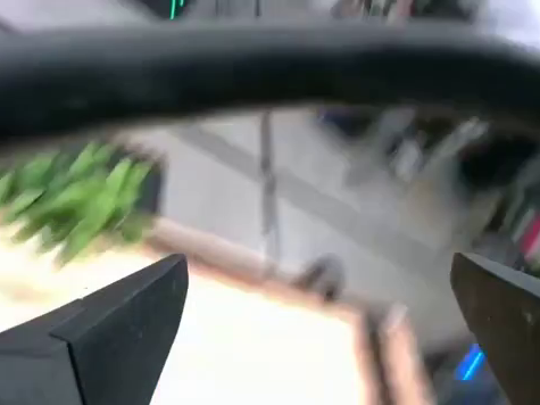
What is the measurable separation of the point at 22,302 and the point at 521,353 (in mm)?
496

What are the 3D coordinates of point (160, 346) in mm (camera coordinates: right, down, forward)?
(-27, 35, 91)

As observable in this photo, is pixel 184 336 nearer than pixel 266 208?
Yes

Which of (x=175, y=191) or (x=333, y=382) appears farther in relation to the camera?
(x=175, y=191)

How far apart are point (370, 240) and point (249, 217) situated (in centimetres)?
122.8

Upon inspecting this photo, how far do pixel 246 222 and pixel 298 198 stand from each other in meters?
0.57

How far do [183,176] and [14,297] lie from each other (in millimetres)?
1587

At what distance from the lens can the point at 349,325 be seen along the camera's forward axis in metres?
0.85

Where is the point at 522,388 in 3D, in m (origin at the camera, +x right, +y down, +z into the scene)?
(0.055, 0.041, 0.076)

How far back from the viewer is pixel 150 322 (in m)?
0.09

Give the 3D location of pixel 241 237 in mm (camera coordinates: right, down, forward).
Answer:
(-153, 192, 2054)

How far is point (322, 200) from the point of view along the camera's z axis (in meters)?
2.78

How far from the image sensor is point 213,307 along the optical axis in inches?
24.03

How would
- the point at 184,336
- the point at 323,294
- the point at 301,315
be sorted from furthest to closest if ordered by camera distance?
the point at 323,294
the point at 301,315
the point at 184,336

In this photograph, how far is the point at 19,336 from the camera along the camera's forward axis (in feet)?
0.21

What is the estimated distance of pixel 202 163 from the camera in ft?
7.02

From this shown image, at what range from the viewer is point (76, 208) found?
407 millimetres

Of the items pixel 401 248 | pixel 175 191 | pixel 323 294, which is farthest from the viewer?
pixel 401 248

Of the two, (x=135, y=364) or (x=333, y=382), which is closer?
(x=135, y=364)

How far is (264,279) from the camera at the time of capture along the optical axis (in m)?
0.73

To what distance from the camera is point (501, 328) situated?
0.08 metres

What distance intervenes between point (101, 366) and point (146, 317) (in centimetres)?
1.6

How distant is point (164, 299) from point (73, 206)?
1.195 feet
